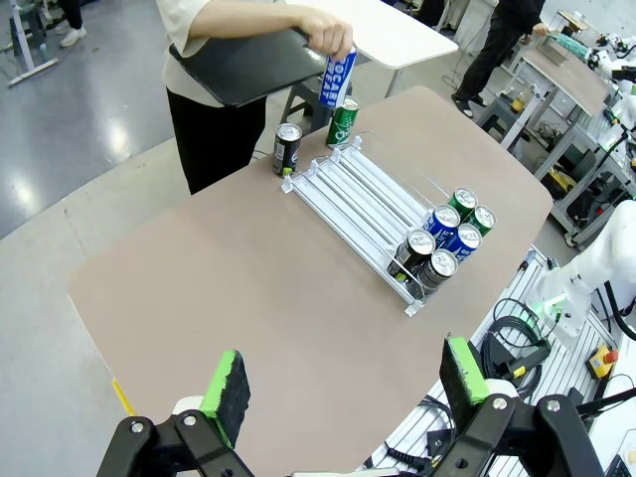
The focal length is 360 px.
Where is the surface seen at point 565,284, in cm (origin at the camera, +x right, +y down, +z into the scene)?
(69.3, 11.8, 83.3)

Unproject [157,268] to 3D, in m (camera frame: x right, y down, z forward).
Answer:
(-0.294, 0.048, 0.617)

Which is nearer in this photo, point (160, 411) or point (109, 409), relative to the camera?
point (160, 411)

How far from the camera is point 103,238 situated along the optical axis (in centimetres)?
154.4

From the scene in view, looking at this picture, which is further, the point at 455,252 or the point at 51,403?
the point at 51,403

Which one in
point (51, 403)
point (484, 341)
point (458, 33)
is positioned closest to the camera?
point (484, 341)

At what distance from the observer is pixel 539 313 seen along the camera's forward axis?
0.899m

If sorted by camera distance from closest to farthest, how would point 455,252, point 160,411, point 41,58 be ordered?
point 160,411 < point 455,252 < point 41,58

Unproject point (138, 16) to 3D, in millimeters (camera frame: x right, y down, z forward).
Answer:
(-1725, -2179, 2675)

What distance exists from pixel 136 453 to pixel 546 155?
338.6 cm

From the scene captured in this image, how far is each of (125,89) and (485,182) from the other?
2340 millimetres

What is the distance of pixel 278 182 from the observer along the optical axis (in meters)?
0.767

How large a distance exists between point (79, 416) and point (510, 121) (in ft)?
9.962

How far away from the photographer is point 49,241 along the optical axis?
4.791ft

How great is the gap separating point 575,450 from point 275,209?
0.692 m

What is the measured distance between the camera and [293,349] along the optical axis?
1.958 ft

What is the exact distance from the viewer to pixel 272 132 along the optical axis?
2.091 meters

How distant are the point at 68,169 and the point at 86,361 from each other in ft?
3.702

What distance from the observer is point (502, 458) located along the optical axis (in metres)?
0.672

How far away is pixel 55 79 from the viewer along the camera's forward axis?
81.53 inches

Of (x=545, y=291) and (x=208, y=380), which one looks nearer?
(x=208, y=380)

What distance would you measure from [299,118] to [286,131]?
1496mm

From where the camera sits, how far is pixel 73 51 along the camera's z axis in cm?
228.4
